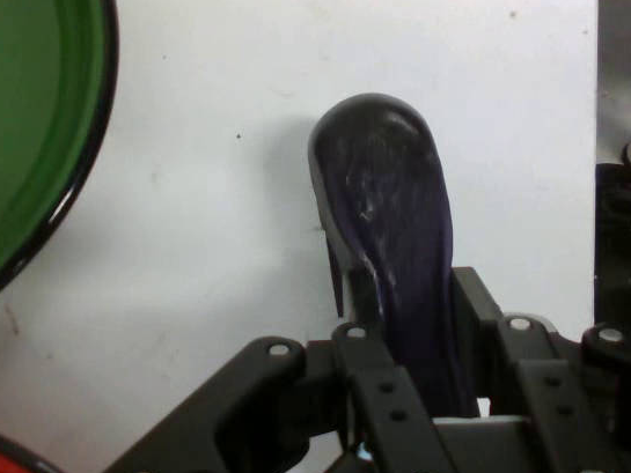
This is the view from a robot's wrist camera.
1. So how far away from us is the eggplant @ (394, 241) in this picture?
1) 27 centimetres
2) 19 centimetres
2
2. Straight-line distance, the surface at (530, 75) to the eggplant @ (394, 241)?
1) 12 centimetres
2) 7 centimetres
1
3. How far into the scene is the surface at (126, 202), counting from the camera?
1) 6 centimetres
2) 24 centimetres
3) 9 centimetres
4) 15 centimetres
2
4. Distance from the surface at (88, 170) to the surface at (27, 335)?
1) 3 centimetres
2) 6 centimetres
2
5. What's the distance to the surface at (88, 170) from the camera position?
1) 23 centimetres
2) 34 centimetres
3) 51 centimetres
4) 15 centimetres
1
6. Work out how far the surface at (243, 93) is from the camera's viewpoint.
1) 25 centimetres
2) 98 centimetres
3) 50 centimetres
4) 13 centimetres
1
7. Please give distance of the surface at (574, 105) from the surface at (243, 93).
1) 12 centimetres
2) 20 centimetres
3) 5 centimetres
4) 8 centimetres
1
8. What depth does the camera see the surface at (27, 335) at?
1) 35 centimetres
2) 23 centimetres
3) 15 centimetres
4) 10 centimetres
2
